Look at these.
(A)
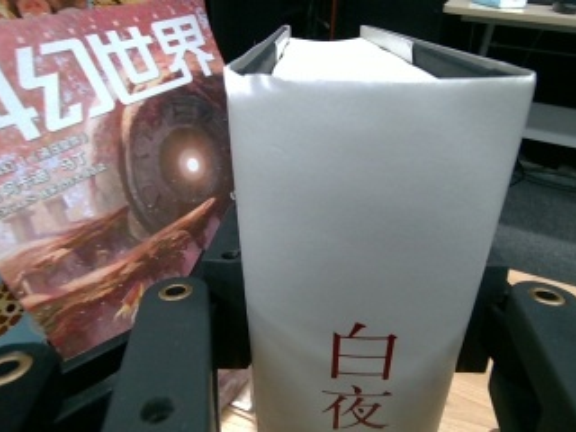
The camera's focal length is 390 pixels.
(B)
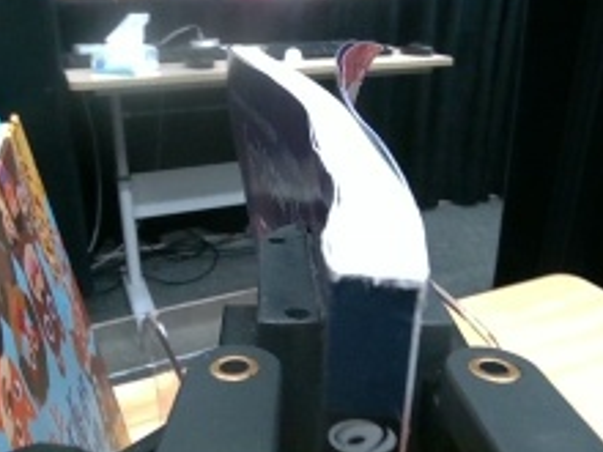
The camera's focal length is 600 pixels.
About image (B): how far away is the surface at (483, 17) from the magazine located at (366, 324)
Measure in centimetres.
263.8 centimetres
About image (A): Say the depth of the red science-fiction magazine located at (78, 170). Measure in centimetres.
21.2 centimetres
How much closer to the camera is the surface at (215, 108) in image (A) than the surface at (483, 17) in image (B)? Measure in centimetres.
218.1 centimetres
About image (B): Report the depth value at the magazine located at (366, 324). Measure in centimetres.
6.4 centimetres
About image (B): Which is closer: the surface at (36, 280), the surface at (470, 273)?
The surface at (36, 280)
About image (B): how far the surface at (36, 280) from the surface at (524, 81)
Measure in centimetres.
141.5 centimetres
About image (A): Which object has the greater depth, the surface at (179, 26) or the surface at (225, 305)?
The surface at (179, 26)
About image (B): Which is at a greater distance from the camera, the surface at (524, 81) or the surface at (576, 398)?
The surface at (524, 81)
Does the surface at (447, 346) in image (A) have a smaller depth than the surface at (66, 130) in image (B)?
Yes
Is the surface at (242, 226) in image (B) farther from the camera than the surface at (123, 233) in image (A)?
Yes
